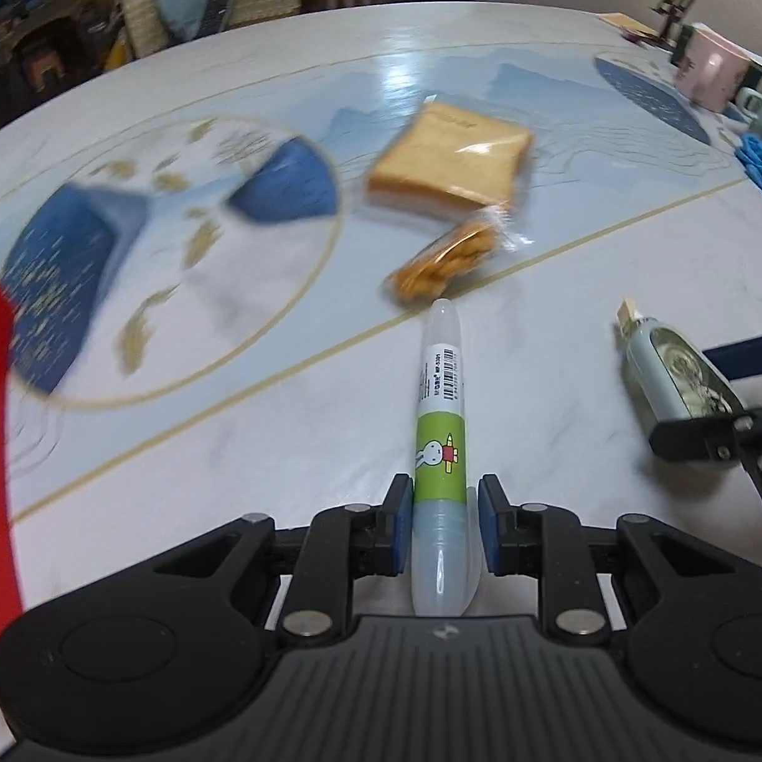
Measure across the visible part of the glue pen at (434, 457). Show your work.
True span ≈ 1.7 cm
Edge pixels: (416, 457), (465, 457)
Span in the image = 465 − 416 = 49 px
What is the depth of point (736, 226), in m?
0.322
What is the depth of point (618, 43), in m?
0.532
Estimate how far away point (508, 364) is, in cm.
21.9
